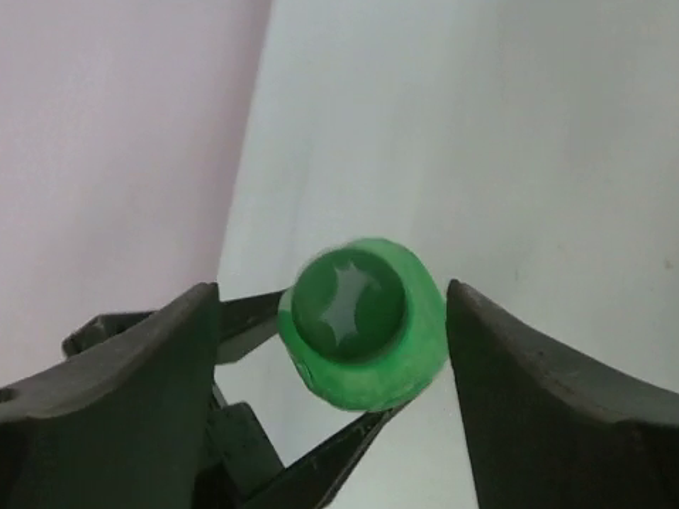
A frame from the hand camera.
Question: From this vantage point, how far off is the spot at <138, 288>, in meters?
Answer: 0.77 meters

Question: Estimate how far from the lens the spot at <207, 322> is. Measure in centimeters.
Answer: 14 centimeters

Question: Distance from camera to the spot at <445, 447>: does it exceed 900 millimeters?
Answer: No

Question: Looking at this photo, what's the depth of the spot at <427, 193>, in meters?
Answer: 0.50 meters

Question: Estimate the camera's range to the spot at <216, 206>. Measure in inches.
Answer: 33 inches

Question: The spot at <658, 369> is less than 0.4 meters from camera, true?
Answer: Yes

